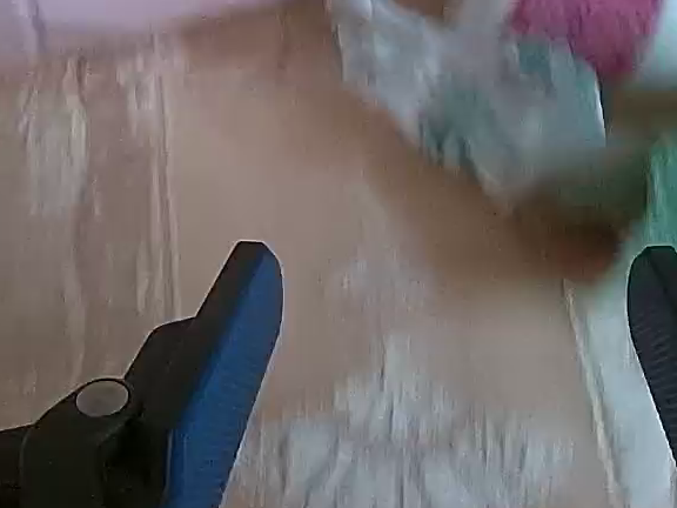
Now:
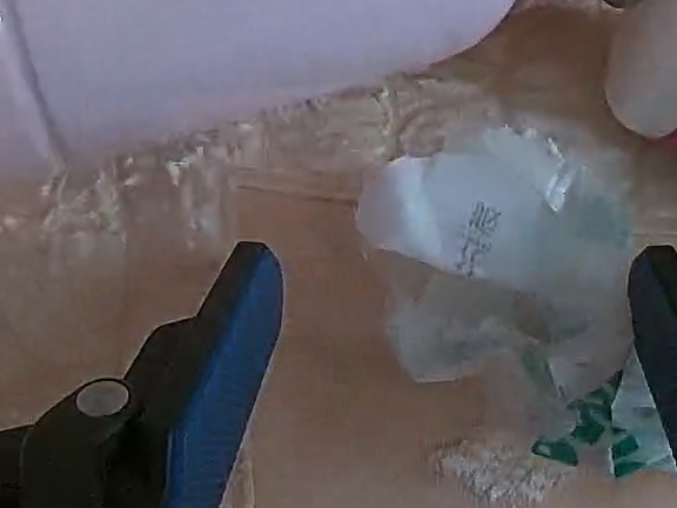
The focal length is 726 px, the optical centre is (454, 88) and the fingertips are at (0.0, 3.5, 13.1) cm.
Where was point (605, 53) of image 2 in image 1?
out of view
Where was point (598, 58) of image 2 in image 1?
out of view
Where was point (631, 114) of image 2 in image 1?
[461, 24]
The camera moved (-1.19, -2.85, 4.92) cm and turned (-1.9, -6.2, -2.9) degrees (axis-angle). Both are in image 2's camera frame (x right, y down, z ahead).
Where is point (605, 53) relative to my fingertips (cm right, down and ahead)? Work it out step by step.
Match in image 1: out of view, so can't triangulate
Depth ≈ 17.4 cm
Right of the camera = (x - centre x) · depth / focal length = (605 - 454) · 17.4 / 726 = 3.6 cm
Down from the camera = (y - centre y) · depth / focal length = (53 - 88) · 17.4 / 726 = -0.8 cm
Offset = (right, down, depth) - fingertips = (3.6, -0.8, 17.4) - (0.0, 3.5, 13.1) = (3.6, -4.3, 4.3) cm
Between the fingers? no
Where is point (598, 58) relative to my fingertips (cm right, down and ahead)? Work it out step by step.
Match in image 1: out of view, so can't triangulate
Depth ≈ 17.3 cm
Right of the camera = (x - centre x) · depth / focal length = (598 - 454) · 17.3 / 726 = 3.4 cm
Down from the camera = (y - centre y) · depth / focal length = (58 - 88) · 17.3 / 726 = -0.7 cm
Offset = (right, down, depth) - fingertips = (3.4, -0.7, 17.3) - (0.0, 3.5, 13.1) = (3.4, -4.2, 4.2) cm
Between the fingers? no
